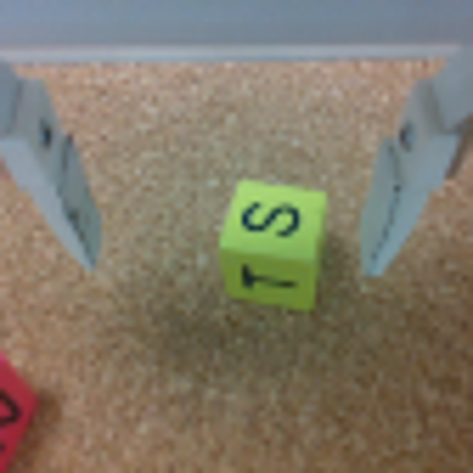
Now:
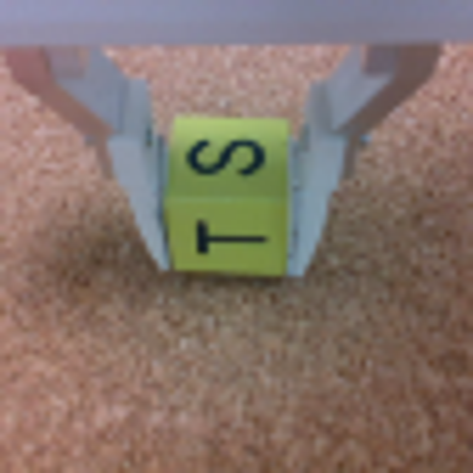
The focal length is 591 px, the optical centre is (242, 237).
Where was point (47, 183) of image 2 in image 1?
[146, 196]
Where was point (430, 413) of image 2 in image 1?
[422, 421]
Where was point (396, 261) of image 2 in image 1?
[417, 296]
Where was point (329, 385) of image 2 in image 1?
[345, 387]
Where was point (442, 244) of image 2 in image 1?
[457, 287]
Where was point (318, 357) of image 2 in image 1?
[339, 364]
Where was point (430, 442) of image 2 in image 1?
[418, 442]
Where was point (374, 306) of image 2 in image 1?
[392, 331]
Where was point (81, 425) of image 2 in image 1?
[153, 388]
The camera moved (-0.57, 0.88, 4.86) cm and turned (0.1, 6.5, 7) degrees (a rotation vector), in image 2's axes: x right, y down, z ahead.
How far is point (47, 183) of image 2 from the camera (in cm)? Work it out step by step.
Same point in image 1: (146, 196)
Lens distortion: small
Corrected for the turn = (146, 196) rotated by (-0.1, -6.5, -7) degrees = (71, 212)
Parallax in y = 212 − 183 = 29 px
Pixels from centre = 212 − 237 = -25 px
Depth = (focal length × move down − pixels from centre × move ahead) ÷ parallax = (591 × 0.88 − (-25) × 4.86) ÷ 29 = (520.08 − (-121.5)) ÷ 29 = 641.58 ÷ 29 = 22.1 cm
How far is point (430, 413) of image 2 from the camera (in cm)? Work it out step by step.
Same point in image 1: (422, 421)
Lens distortion: small
Corrected for the turn = (422, 421) rotated by (-0.1, -6.5, -7) degrees = (371, 398)
Parallax in x = 371 − 430 = -59 px
Pixels from centre = 371 − 242 = 129 px
Depth = (focal length × move right − pixels from centre × move ahead) ÷ parallax = (591 × (-0.57) − 129 × 4.86) ÷ (-59) = (-336.87 − 626.94) ÷ (-59) = -963.81 ÷ (-59) = 16.3 cm
